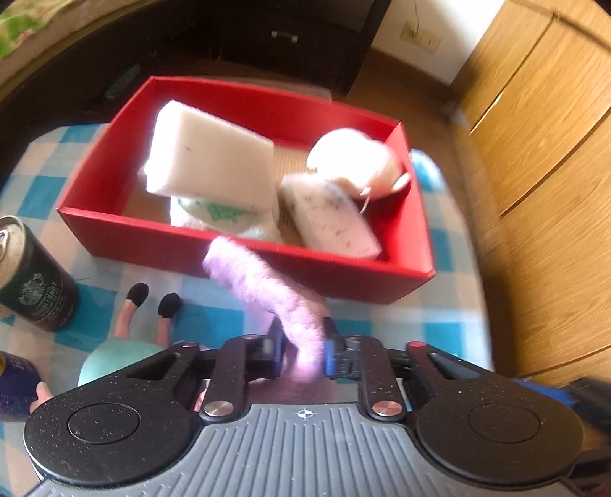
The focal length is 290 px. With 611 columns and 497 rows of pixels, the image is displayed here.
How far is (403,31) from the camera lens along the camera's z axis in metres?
0.88

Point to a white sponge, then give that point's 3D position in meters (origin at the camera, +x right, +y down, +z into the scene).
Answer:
[208,161], at (-0.061, -0.062, 0.168)

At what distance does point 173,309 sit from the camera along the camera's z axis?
0.20 m

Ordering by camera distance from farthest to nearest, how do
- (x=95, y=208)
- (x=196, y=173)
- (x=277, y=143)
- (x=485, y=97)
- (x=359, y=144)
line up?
(x=485, y=97) → (x=277, y=143) → (x=359, y=144) → (x=95, y=208) → (x=196, y=173)

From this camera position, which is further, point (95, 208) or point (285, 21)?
point (285, 21)

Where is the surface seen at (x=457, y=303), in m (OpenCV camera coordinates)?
(0.166, 0.048, 0.274)

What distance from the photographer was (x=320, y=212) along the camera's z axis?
24.8 cm

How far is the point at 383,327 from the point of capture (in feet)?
0.79

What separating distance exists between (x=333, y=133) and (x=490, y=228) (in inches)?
24.43

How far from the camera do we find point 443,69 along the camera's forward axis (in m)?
0.98

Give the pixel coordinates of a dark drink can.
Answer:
[34, 279]

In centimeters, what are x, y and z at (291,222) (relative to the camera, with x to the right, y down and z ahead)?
(-1.1, -3.3, 25.7)

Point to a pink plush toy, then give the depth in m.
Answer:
(354, 164), 0.229 m

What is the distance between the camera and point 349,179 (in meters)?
0.23

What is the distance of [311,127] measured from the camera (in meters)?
0.29

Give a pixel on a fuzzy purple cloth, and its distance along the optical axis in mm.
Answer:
(263, 291), 134 mm

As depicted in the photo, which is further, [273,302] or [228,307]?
[228,307]

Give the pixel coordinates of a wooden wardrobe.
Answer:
[534, 153]

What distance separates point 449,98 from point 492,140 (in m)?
0.48

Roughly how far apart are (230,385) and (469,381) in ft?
0.21

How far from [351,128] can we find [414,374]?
10.89 inches

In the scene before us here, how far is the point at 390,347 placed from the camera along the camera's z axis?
0.771 ft

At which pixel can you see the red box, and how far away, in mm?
[152, 241], 173 mm
